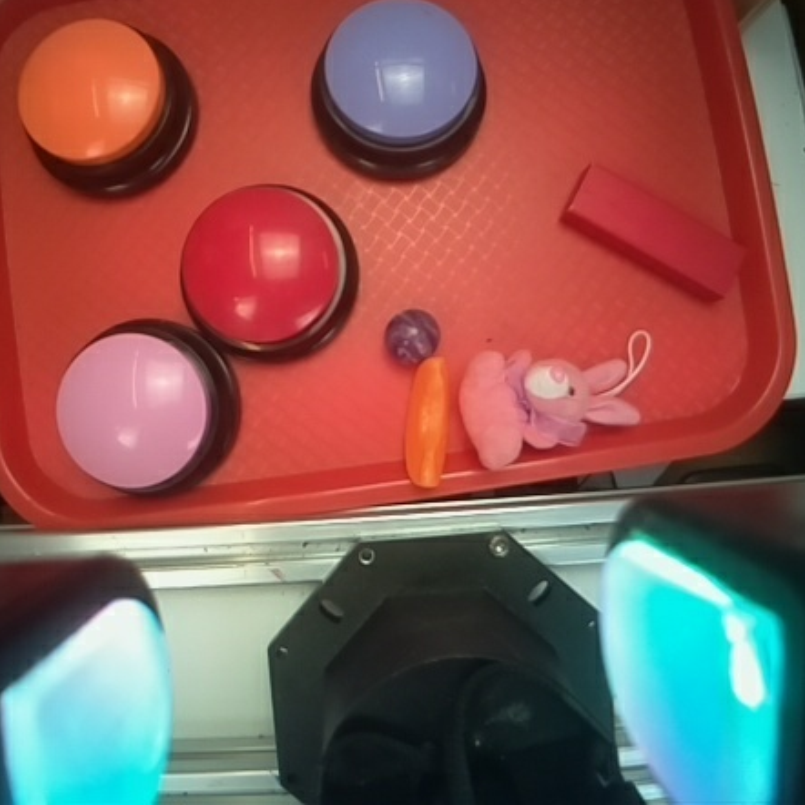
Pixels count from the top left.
Any idea how wide the red button at (264, 261) is?
=> Roughly 7.5 centimeters.
How far apart are the pink plush toy at (540, 396) and the purple button at (401, 68) in real space, point to point?
=> Roughly 15.9 centimeters.
What's the minimum gripper opening that fits around the small glossy dark-purple ball at (412, 334)?
=> Maybe 2.5 centimeters.
the red block at (649, 230) how wide
=> Around 3.3 centimeters across.
If you stretched a string from the small glossy dark-purple ball at (412, 334) straight to the pink-lilac button at (133, 412), how long would it be?
=> Close to 12.9 centimeters.
How long is the red block at (649, 230) physically?
=> It's 9.2 centimeters long.
